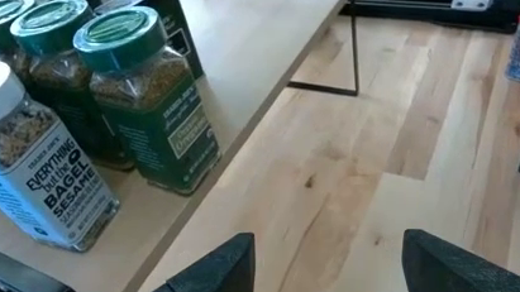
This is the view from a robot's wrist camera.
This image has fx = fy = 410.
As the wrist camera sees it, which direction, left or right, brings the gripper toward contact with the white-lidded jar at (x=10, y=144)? left
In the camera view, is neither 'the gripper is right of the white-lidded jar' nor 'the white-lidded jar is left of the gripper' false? yes
